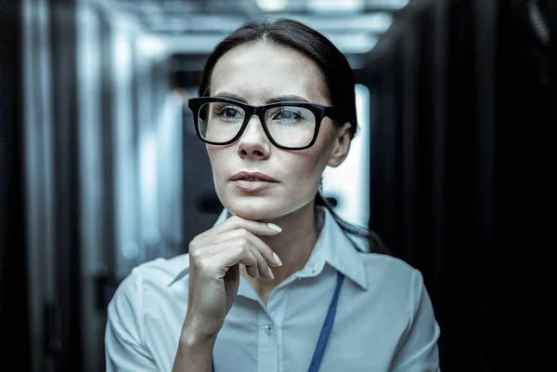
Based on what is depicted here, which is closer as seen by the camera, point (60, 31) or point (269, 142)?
point (269, 142)

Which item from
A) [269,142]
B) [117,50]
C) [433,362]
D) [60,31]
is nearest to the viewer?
[269,142]

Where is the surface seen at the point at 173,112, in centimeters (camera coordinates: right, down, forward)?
(-58, -41, 303)

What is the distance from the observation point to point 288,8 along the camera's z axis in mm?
2562

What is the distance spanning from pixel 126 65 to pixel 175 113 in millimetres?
373

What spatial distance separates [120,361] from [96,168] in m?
1.45

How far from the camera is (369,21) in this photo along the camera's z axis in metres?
2.73

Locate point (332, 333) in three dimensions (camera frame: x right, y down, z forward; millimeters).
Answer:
(104, 282, 1046)

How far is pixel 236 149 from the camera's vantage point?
0.93 meters

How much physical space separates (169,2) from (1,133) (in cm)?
144

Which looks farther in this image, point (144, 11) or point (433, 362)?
point (144, 11)

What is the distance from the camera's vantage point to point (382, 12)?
260 cm

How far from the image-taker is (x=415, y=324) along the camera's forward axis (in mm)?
1109

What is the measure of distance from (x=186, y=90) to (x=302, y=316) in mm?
2030

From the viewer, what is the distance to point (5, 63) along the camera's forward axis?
1356mm

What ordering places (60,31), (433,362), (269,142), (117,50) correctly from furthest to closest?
(117,50) > (60,31) > (433,362) > (269,142)

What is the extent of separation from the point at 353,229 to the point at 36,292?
1.05 metres

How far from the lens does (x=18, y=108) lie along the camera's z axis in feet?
4.72

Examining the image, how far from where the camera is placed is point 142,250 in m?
3.14

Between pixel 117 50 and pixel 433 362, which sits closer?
pixel 433 362

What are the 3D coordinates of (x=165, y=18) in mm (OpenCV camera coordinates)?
(-575, -855, 2787)

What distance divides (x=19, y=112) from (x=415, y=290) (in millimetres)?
1102

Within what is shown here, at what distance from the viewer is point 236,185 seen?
0.93m
